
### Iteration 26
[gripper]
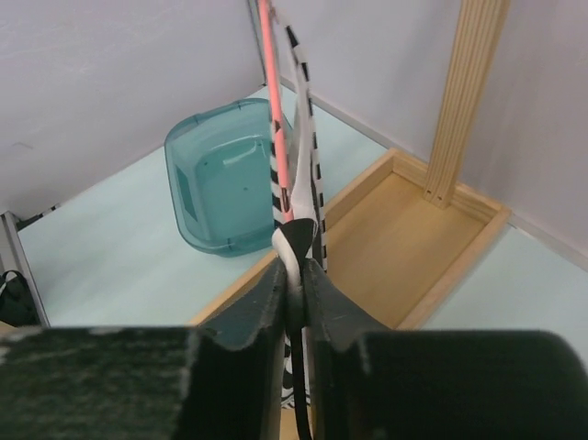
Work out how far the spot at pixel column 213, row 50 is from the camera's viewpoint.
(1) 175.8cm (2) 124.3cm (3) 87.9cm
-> 3
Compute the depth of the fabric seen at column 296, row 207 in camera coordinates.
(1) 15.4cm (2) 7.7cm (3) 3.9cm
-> 1
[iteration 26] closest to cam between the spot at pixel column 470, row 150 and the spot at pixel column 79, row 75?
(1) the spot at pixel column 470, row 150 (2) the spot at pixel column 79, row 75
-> 1

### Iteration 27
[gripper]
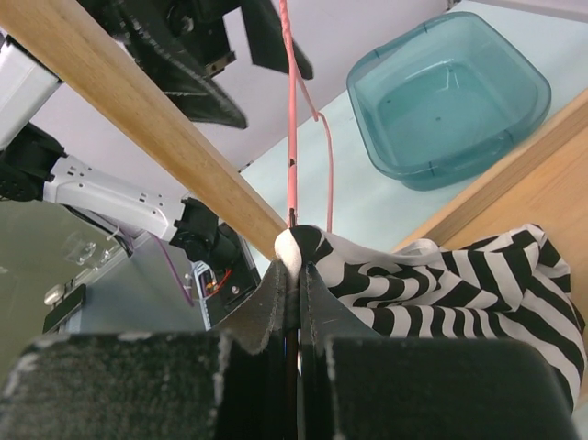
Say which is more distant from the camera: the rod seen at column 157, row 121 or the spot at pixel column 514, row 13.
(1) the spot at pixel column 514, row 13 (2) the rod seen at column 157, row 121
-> 1
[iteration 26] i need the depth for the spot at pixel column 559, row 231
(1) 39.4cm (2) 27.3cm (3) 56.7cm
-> 3
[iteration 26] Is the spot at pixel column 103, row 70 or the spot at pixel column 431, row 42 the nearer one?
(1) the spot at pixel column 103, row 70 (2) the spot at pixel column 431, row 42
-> 2
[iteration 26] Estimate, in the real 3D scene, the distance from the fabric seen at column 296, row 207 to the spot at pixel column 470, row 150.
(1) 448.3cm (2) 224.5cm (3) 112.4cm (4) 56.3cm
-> 4
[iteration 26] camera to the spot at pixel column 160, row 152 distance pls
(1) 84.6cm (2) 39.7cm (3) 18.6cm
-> 1
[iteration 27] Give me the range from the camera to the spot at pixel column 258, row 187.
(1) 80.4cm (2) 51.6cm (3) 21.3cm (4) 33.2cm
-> 1
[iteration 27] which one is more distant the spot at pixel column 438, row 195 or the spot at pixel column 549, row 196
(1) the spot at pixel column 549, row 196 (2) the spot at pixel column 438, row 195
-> 2
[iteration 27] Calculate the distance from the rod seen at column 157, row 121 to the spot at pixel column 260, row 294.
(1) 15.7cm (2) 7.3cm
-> 2
